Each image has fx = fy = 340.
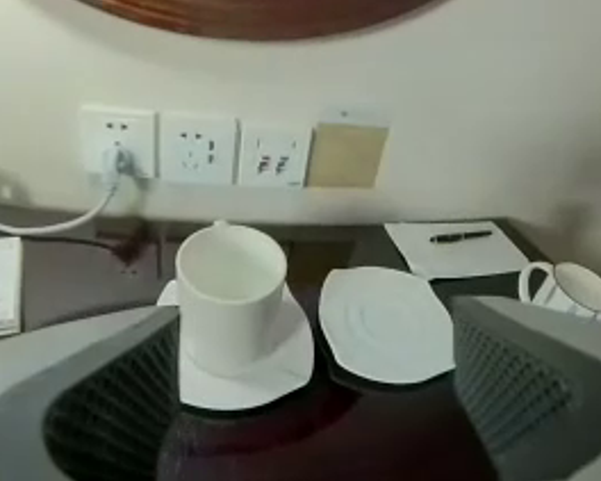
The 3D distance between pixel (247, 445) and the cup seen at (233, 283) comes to five inches.
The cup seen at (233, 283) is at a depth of eleven inches.
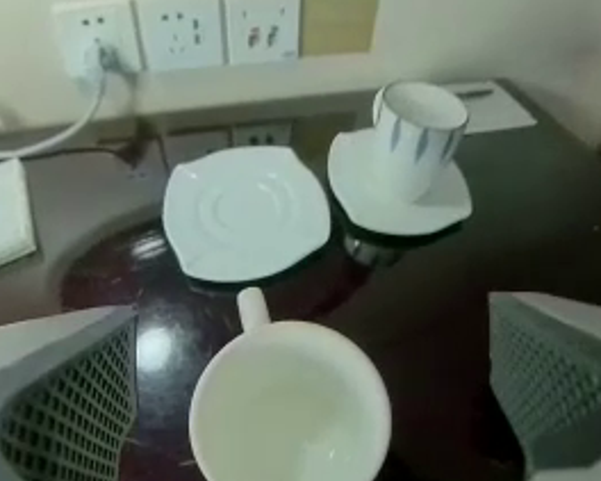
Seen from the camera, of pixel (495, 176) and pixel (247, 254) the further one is pixel (495, 176).
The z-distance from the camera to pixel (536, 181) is fourteen inches.
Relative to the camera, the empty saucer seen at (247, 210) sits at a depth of twelve inches.
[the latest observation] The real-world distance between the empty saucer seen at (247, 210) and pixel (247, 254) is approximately two inches.
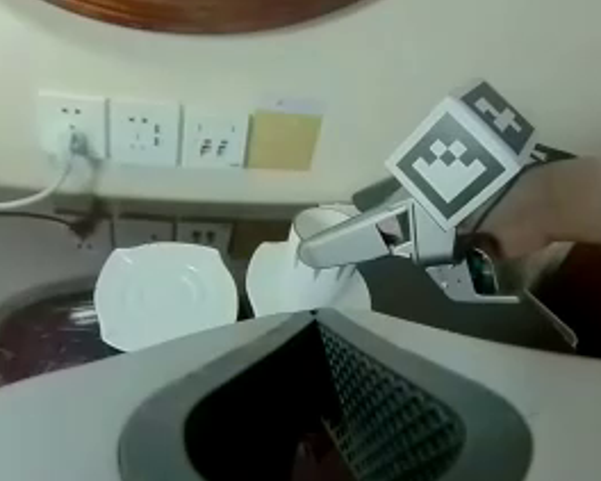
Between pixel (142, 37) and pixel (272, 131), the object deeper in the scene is pixel (272, 131).
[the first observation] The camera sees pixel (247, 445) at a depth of ten inches.
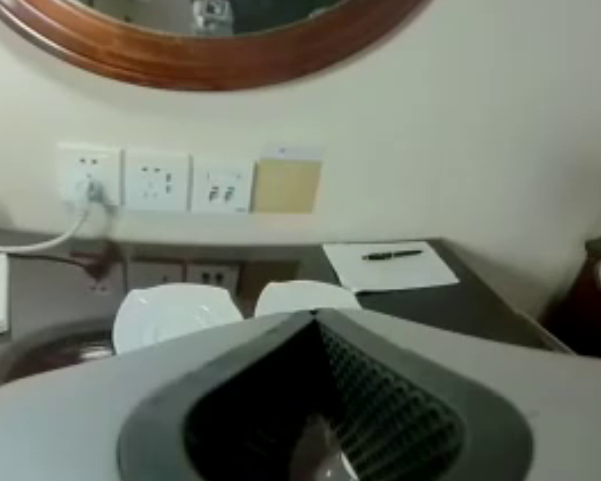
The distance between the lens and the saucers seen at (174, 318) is sixteen inches.
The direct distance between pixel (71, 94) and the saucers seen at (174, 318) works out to twelve inches.
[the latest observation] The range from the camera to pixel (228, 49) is fifteen inches.
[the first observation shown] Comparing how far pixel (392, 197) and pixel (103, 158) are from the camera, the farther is pixel (392, 197).
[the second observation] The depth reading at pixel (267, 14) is thirteen inches.
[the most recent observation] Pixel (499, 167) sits twenty-five inches from the camera.
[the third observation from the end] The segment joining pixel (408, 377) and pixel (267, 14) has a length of fifteen inches.
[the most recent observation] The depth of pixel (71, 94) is fifteen inches.
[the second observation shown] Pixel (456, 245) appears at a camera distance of twelve inches.
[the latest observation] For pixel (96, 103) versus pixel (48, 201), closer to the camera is pixel (96, 103).
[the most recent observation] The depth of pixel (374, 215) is twenty-four inches.
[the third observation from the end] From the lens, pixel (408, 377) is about ten inches away.
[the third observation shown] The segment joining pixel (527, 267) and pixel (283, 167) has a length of thirty-seven inches.
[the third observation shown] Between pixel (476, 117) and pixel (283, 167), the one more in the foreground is pixel (476, 117).
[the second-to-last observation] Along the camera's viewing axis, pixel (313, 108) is eighteen inches out.
